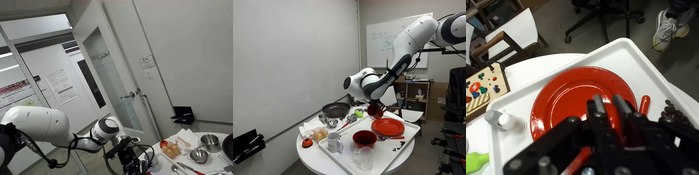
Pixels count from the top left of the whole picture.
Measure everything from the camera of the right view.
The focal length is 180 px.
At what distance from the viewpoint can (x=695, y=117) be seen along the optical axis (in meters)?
0.360

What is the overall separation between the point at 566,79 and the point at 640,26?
1387mm

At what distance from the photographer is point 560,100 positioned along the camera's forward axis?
0.479 metres

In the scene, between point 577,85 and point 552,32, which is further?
point 552,32

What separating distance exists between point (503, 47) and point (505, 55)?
4.56 inches

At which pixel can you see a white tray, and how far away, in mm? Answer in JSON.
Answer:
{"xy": [624, 57], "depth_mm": 513}

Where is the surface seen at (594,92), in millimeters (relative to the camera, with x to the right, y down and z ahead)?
(31, 12, 468)

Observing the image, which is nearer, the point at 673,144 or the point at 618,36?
the point at 673,144

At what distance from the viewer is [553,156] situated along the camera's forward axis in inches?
3.56

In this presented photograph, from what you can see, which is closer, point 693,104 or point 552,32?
point 693,104

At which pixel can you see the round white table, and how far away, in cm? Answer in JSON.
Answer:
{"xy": [532, 70], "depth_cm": 58.8}

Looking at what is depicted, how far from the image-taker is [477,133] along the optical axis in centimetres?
51.1

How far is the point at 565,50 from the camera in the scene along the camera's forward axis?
177.8cm

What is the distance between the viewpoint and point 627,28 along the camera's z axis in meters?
1.142

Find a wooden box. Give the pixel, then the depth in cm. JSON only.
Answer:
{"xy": [476, 96], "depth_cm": 55.5}

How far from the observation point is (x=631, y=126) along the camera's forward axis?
122 mm

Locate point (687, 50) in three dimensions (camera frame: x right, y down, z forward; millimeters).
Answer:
(783, -277, 1373)

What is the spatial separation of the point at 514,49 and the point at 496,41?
13.4cm

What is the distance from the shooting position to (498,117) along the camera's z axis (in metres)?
0.438

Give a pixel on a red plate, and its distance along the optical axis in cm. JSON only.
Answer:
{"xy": [568, 97], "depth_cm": 47.8}

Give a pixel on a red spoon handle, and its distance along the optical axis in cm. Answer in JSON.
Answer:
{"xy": [644, 104], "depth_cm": 41.4}

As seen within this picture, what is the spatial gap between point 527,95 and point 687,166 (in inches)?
19.28
